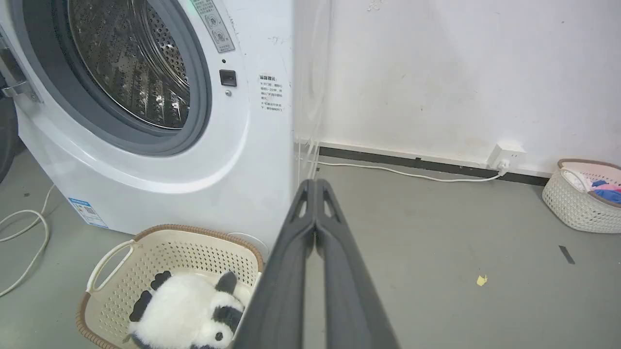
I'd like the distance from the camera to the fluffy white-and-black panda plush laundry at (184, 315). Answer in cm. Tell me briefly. 41 cm or so.
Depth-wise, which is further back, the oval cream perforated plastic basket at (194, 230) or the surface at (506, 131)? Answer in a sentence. The surface at (506, 131) is further away.
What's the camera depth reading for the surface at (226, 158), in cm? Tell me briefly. About 42 cm from the camera.
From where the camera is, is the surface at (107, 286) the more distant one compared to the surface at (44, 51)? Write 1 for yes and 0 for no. 1
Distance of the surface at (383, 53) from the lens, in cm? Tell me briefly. Somewhere near 73 cm.
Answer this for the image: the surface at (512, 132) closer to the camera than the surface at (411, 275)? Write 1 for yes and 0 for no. 0
